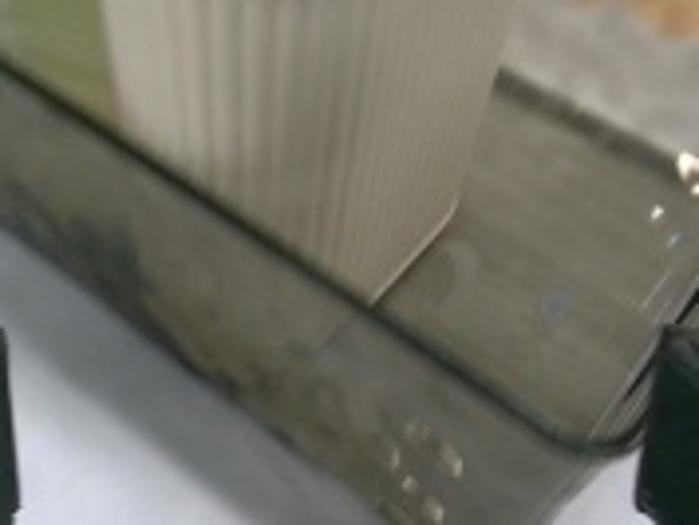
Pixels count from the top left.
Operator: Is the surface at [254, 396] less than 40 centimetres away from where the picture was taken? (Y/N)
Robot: Y
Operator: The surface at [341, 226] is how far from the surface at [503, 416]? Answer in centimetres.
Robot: Just about 6.4 centimetres.
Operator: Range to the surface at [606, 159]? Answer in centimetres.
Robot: It's 26.7 centimetres away.
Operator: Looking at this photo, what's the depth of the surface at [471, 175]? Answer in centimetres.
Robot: It's 26.0 centimetres away.
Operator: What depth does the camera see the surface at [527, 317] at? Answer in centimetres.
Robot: Estimated at 23.3 centimetres.
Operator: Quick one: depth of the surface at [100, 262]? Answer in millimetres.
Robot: About 201 millimetres.
